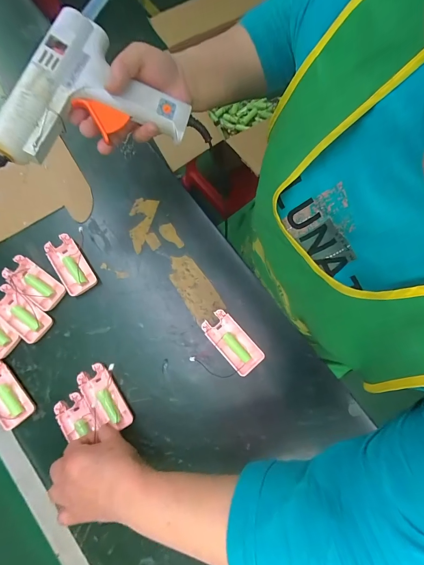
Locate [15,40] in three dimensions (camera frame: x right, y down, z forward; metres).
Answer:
(-0.450, -0.554, 0.638)

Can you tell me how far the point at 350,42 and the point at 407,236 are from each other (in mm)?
141

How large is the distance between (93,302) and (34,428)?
19.1 cm

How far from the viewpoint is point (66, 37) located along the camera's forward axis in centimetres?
29.8

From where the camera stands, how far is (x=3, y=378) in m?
0.401

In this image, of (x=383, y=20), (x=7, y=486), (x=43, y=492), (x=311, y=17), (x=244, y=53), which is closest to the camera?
(x=383, y=20)

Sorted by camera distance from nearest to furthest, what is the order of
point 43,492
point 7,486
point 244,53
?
1. point 244,53
2. point 43,492
3. point 7,486

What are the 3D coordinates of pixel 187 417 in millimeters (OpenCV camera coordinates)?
(-34, 192, 398)

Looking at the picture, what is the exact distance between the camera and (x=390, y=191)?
20.5 cm

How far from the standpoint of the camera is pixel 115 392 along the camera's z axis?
15.62 inches

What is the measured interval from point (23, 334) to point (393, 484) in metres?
0.466

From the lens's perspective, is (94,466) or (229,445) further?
(229,445)

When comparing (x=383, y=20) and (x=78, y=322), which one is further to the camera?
(x=78, y=322)

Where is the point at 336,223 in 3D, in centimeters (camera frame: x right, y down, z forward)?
(11.3, -5.3, 25.3)

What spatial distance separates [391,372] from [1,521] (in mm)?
549

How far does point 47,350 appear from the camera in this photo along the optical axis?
417 mm

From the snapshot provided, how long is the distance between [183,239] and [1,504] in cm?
47.6

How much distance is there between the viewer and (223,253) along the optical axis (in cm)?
43.9

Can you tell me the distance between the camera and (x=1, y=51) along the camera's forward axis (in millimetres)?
652

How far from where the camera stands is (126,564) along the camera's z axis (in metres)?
0.367

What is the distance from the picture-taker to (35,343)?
41.5 centimetres

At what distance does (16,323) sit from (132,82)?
0.361 metres

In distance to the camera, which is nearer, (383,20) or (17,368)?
(383,20)
